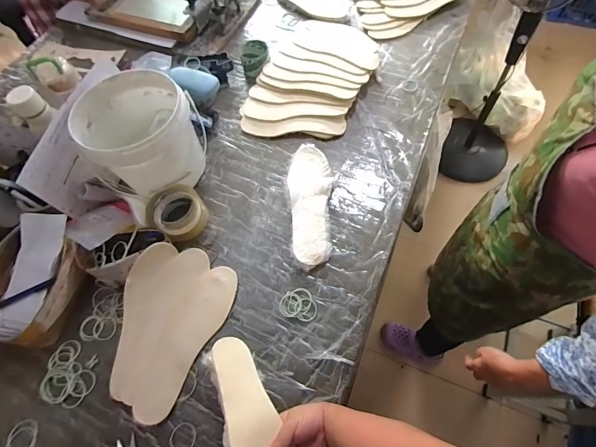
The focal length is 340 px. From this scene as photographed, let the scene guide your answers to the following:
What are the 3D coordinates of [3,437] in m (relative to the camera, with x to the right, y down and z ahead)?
(-0.471, 0.342, 0.580)

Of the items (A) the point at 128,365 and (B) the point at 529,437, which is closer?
(A) the point at 128,365

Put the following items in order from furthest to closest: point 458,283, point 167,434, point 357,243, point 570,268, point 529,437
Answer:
point 529,437 → point 458,283 → point 357,243 → point 167,434 → point 570,268

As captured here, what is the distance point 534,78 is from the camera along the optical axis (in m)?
1.955

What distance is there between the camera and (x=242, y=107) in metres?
0.871

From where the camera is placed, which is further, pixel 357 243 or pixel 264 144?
pixel 264 144

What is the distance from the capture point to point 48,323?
0.610 m

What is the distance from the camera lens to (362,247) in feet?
2.229

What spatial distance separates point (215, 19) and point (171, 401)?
984 mm

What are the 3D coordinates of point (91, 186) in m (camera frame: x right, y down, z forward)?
(-0.422, -0.077, 0.709)

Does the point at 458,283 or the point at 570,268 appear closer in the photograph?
the point at 570,268

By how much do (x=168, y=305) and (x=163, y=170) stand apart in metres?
0.265

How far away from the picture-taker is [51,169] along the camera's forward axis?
0.638 m

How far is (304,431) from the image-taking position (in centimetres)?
49.3

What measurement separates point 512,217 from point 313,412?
47.0 centimetres

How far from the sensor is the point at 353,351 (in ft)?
1.930

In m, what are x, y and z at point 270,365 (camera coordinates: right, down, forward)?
(-0.045, 0.241, 0.595)

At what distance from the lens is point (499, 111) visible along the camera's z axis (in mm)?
1561

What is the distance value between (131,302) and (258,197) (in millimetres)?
318

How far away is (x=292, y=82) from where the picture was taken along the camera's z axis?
2.840 ft

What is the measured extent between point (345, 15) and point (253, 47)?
0.324m

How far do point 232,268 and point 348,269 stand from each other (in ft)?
0.763

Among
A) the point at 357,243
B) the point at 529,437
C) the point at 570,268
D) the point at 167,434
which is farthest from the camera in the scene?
the point at 529,437
